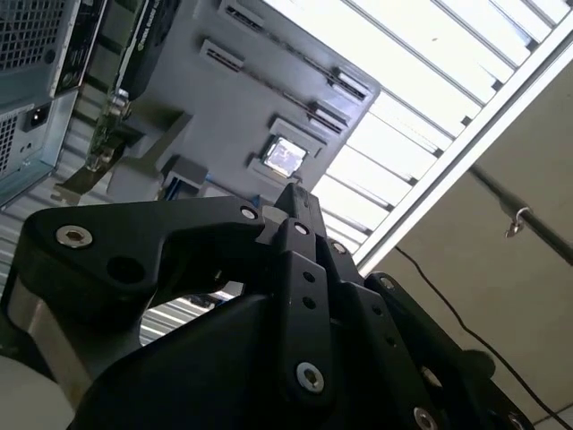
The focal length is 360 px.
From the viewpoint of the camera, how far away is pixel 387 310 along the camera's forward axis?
0.10 m

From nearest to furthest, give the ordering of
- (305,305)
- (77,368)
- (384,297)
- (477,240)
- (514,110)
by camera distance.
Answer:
(77,368), (305,305), (384,297), (514,110), (477,240)

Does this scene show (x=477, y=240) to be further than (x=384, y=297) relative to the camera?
Yes

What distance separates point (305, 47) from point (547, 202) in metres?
1.37

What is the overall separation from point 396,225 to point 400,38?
0.666 feet

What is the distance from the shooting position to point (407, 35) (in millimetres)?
312

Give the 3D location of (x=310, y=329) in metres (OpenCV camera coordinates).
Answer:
(0.005, 0.024, 0.074)

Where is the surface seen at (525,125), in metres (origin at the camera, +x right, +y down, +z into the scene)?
(0.780, -0.289, 1.143)

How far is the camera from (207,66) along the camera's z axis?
0.32m

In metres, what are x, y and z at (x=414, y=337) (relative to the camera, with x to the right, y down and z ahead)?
(0.036, 0.035, 0.099)

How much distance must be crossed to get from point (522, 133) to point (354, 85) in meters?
1.12

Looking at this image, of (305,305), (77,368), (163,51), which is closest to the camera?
(77,368)

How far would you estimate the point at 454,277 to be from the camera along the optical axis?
151.2cm

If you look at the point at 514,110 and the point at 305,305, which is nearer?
the point at 305,305

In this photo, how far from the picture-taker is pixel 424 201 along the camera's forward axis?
0.40 m

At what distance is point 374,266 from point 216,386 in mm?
411

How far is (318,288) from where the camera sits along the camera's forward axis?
89mm

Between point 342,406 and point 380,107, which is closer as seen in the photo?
point 342,406

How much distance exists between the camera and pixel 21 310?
7.0 centimetres

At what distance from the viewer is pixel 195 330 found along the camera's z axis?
69 mm

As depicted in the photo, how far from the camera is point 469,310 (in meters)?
1.62

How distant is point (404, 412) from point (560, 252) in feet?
1.59

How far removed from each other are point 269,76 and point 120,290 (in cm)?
29.3
